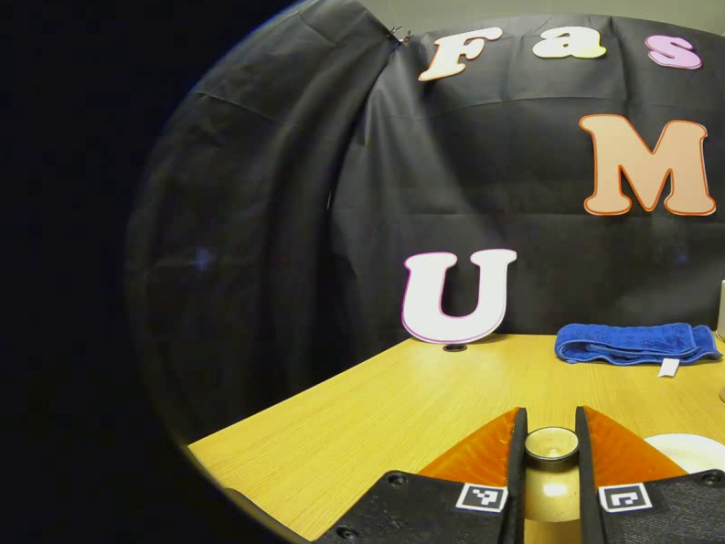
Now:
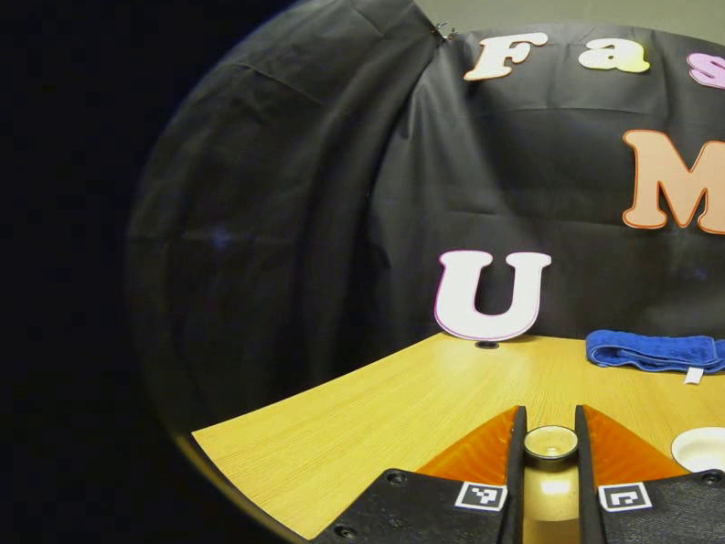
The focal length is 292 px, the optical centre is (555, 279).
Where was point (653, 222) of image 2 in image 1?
[617, 208]
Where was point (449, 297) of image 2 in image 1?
[415, 302]
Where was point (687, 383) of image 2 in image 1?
[661, 376]
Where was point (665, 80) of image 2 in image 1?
[622, 63]
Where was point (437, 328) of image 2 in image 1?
[405, 334]
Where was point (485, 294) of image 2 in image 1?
[452, 296]
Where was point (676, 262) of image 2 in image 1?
[644, 248]
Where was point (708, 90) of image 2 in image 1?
[668, 70]
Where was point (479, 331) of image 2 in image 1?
[447, 334]
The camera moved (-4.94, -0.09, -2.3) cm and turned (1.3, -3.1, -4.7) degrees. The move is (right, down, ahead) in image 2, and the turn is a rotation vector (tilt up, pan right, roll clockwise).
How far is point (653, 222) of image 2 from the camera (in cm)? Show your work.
In image 1: (617, 208)
Lens distortion: too large to triangulate
Estimated depth ~ 74.6 cm
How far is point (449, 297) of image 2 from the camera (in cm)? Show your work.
In image 1: (415, 302)
Lens distortion: too large to triangulate
Estimated depth ~ 76.2 cm
